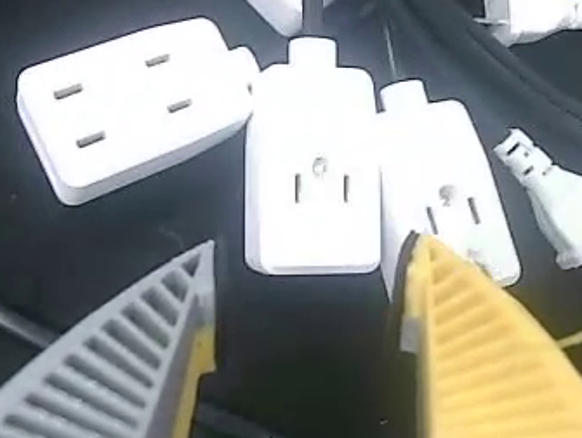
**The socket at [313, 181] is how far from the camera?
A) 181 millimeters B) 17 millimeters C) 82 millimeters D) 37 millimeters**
A)

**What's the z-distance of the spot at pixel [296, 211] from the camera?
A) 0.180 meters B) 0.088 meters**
A)

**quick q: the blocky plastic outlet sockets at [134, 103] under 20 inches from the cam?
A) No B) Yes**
B)

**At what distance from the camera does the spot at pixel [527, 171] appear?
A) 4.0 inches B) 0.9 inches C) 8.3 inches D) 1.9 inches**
C)

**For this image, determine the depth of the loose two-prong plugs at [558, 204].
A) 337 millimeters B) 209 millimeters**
B)

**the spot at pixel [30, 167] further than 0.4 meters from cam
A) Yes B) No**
B)

